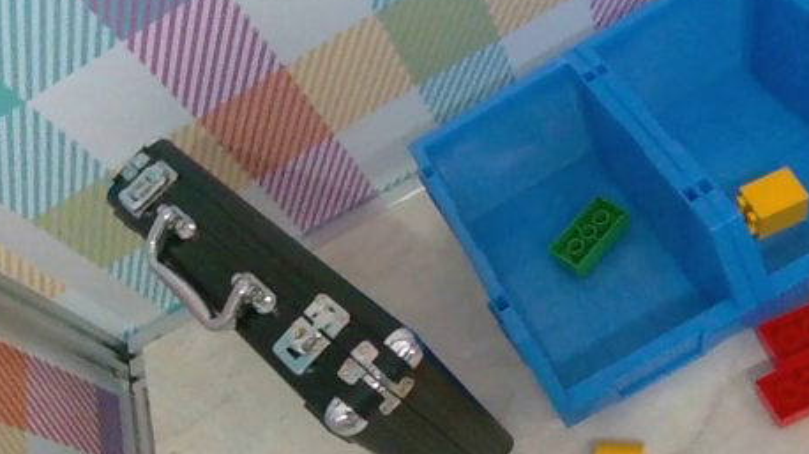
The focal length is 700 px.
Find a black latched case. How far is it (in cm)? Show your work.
Position in the image: (361, 371)
Endpoints: (270, 366), (343, 280)
Apparent size = √((343 − 270)² + (366 − 280)²) = 113 px
Real size ≈ 6.1 cm
Depth = focal length × real size / apparent size = 700 × 6.1 / 113 = 37.8 cm
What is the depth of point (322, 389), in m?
0.354
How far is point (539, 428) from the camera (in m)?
0.528
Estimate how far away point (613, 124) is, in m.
0.514
